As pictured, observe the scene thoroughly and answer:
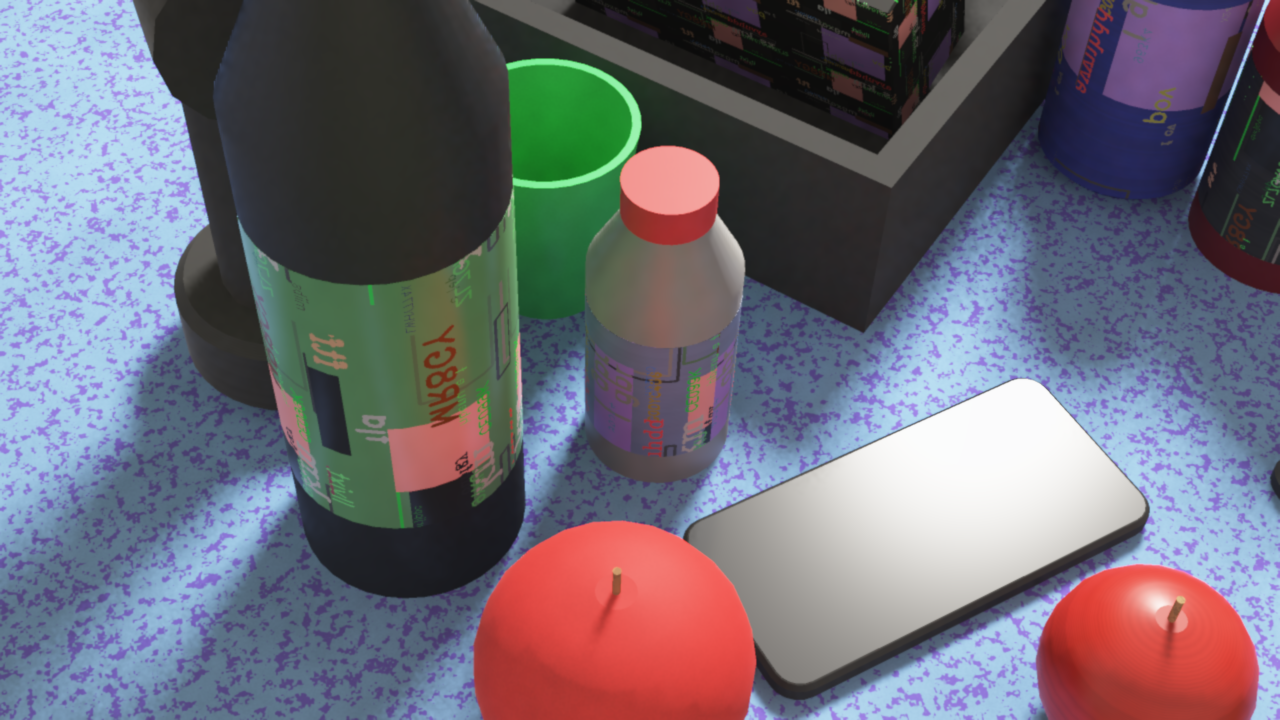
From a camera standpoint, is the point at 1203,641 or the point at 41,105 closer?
the point at 1203,641

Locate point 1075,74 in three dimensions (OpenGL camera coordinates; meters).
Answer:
(0.168, 0.110, -0.661)

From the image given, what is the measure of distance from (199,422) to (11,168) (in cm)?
16.0

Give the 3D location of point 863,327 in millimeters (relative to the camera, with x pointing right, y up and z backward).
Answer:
(84, 12, -639)

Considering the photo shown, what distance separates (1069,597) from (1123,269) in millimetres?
194

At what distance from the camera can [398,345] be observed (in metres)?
0.47

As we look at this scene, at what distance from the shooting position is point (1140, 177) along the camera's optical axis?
2.212 ft

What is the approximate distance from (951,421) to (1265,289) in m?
0.15

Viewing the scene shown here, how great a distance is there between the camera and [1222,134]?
2.122 ft

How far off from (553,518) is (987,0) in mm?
341

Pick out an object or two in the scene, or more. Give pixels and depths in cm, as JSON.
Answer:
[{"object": "cup", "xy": [561, 144], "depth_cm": 64.0}, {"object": "phone", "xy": [916, 533], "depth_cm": 57.2}]

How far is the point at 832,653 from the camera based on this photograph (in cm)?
54.1

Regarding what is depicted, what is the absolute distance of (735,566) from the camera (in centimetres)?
56.1

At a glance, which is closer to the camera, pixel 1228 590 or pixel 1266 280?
pixel 1228 590

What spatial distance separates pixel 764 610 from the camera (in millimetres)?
551

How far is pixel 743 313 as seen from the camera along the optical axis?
2.118ft

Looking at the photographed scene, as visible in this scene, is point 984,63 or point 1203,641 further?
point 984,63

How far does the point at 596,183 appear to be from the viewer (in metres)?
0.58
